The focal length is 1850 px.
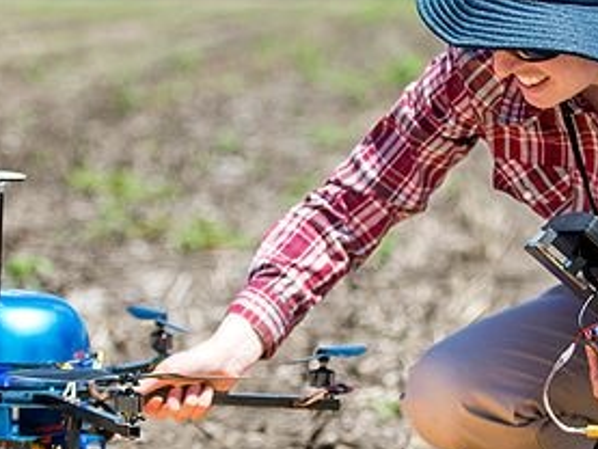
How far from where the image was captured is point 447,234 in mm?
8726

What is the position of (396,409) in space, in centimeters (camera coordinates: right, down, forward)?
(28, 54, 540)

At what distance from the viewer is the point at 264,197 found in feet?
33.3

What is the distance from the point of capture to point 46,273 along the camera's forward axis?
7513 millimetres

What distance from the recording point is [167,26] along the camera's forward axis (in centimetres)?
3613

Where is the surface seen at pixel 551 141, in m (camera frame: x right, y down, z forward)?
(0.49, -0.16, 3.61)

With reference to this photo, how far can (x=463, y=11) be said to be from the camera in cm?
320

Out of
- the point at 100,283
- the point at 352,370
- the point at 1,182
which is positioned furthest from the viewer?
the point at 100,283

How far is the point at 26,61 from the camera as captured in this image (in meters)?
23.1

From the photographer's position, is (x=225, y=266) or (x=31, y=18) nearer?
(x=225, y=266)

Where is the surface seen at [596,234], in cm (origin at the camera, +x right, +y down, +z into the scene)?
(48, 2, 301)

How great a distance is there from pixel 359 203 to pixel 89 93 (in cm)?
1416

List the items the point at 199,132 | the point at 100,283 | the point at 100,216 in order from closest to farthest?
the point at 100,283, the point at 100,216, the point at 199,132

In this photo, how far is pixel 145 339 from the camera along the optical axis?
625 cm

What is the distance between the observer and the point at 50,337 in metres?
3.30

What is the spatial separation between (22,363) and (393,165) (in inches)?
34.1

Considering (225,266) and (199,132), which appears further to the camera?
(199,132)

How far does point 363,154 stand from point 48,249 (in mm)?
4668

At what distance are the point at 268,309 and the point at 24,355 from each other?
19.8 inches

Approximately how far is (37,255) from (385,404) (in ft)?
9.51

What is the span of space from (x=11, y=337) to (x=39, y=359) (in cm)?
6

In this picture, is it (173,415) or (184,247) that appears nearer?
(173,415)

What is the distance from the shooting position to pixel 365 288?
23.8 ft
